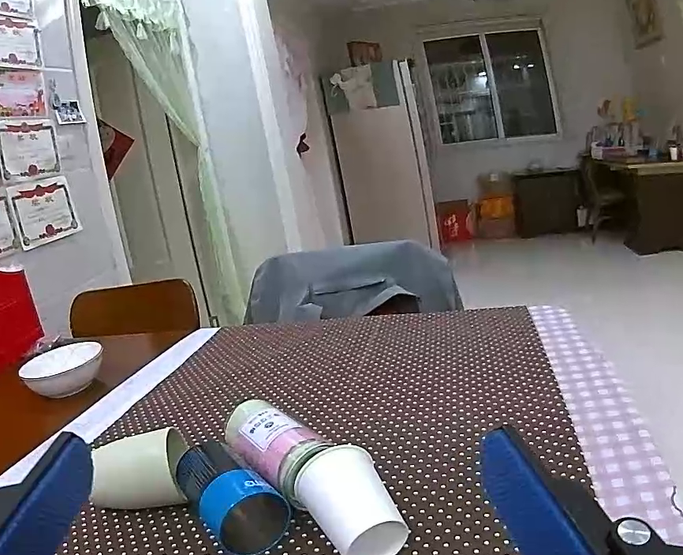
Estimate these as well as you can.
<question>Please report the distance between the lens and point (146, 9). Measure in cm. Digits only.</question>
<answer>194.8</answer>
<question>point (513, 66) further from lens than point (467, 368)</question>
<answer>Yep.</answer>
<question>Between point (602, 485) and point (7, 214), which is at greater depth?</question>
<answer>point (7, 214)</answer>
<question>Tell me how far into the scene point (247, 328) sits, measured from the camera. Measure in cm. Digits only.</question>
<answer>95.2</answer>
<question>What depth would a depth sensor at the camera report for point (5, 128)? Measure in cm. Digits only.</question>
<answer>119.2</answer>
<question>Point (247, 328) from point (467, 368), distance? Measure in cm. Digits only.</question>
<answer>47.5</answer>
